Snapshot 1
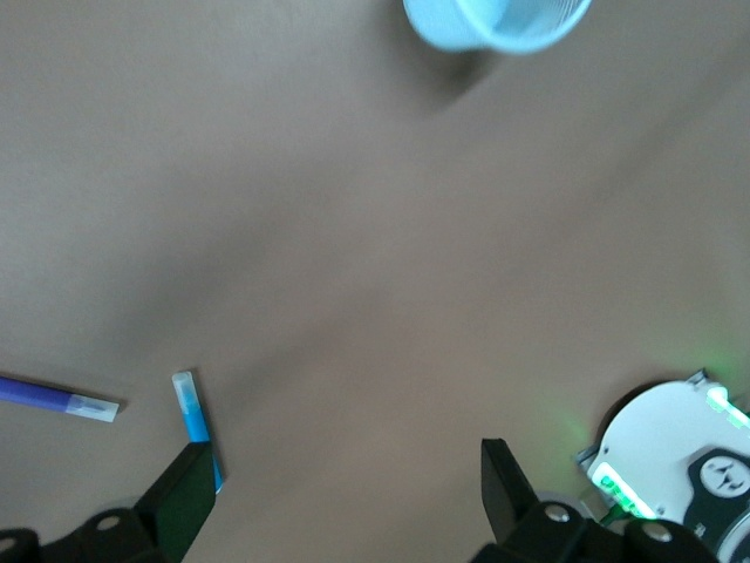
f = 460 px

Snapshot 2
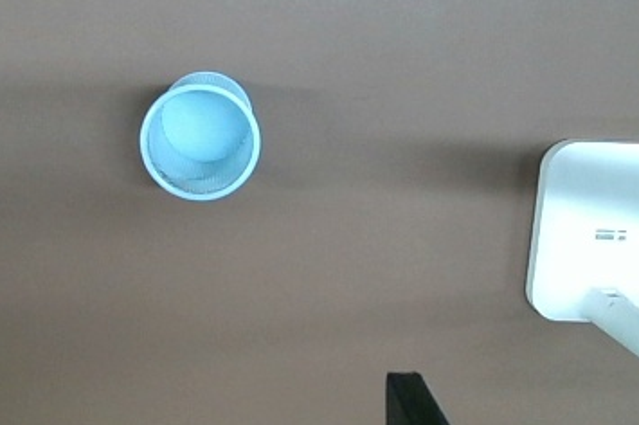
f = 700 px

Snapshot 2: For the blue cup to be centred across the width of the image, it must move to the right.
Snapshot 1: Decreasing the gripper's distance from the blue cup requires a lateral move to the right.
